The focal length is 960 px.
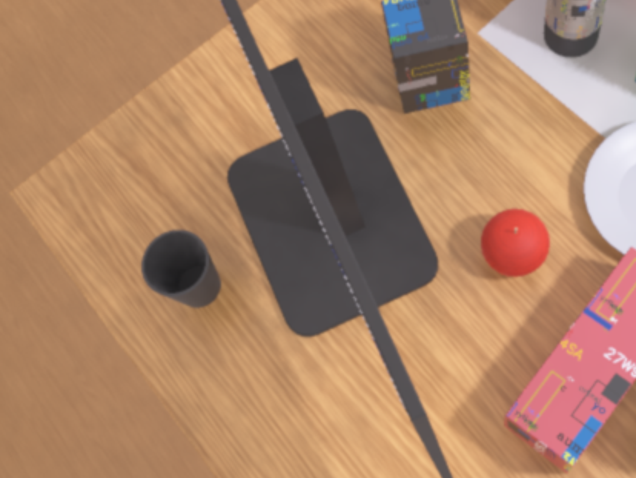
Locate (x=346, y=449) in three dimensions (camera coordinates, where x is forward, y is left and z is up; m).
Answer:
(0.936, -0.028, -0.206)

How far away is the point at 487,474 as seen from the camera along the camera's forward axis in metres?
0.91

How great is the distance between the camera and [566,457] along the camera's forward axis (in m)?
0.83

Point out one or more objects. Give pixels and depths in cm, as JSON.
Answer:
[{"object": "box", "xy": [599, 358], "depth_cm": 85.4}]

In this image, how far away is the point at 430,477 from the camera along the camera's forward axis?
0.91 m

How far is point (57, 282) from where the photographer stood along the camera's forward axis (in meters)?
1.89

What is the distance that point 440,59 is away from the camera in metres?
0.94

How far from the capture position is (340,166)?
0.84m

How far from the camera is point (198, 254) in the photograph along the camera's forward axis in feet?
3.25

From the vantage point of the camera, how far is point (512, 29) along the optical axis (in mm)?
1053

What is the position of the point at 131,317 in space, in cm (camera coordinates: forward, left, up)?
(101.9, 19.7, -8.3)
